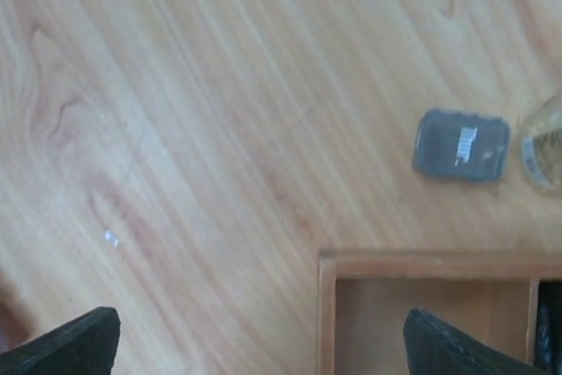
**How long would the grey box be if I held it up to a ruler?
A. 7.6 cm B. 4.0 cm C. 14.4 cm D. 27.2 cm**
B

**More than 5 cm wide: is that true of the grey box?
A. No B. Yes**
A

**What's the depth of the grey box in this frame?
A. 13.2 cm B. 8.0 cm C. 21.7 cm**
C

